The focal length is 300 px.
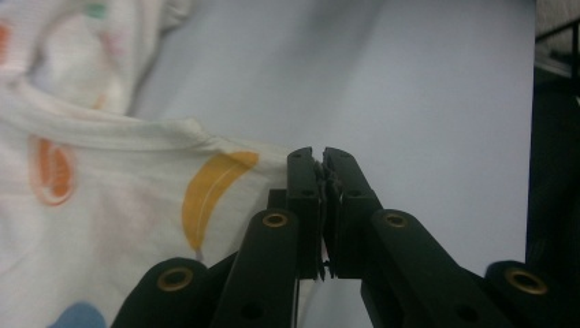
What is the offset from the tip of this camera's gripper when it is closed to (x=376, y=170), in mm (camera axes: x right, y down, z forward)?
(32, -5, 29)

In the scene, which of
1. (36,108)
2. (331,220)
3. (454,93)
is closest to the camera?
(331,220)

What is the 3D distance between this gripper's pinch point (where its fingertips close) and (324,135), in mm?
42

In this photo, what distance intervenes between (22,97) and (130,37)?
0.194 ft

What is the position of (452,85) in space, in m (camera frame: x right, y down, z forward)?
(0.092, -0.045, 0.167)

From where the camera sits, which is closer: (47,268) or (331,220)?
(331,220)

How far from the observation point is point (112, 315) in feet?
0.313

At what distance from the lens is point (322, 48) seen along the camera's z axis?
6.88 inches

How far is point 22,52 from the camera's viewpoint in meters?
0.153

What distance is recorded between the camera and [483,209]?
0.136 m

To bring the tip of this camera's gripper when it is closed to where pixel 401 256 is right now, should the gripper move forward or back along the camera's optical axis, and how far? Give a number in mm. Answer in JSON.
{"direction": "back", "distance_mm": 52}

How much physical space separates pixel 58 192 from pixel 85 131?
29 mm

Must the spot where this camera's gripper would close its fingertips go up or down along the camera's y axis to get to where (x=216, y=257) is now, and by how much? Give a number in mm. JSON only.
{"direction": "down", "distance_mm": 25}

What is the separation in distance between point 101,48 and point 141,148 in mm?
79

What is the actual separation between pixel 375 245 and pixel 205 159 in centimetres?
9.3

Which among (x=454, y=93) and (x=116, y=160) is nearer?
(x=116, y=160)

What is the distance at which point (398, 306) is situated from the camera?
0.062m

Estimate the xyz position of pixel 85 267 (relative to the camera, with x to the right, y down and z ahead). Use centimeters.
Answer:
(-8.2, 4.1, 11.8)

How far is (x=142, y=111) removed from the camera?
0.495ft

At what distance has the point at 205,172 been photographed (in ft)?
0.447

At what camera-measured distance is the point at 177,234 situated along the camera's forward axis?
0.351 ft

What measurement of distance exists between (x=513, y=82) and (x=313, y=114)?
0.392ft

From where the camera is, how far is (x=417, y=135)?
15.2cm

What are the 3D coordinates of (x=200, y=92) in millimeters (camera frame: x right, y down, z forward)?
(-48, -38, 158)

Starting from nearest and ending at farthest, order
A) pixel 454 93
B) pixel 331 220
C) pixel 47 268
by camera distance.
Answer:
pixel 331 220, pixel 47 268, pixel 454 93

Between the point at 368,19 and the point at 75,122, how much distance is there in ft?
0.567

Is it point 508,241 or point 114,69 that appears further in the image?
point 114,69
